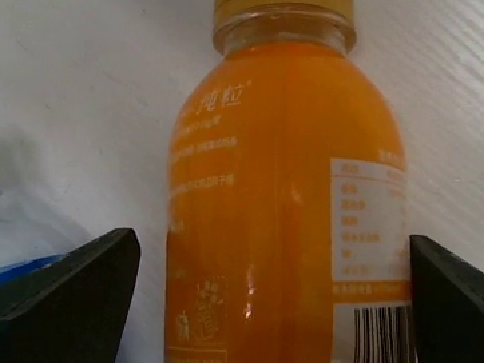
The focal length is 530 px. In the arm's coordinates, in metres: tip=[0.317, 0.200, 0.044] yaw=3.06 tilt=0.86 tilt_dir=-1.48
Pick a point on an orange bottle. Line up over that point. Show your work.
Orange bottle: pixel (288, 315)
Spot straight below the gripper: (268, 248)
Gap right in the image ≈ 0.015 m
Gap up in the image ≈ -0.008 m
Image right, in the arm's axes = (cos(yaw), sin(yaw)) = (cos(3.06), sin(3.06)) = (-0.997, 0.082)
Image up, in the arm's axes = (-sin(yaw), cos(yaw)) = (-0.082, -0.997)
Move = gap right · image right + gap up · image up = 0.015 · (-0.997, 0.082) + (-0.008) · (-0.082, -0.997) = (-0.014, 0.009) m
Goal = tip + move = (0.317, 0.200) + (-0.014, 0.009) = (0.303, 0.209) m
Length of the move = √((-0.014)² + 0.009²) = 0.017 m
Lined up to begin with (within 0.02 m)? 0.017 < 0.02, so yes
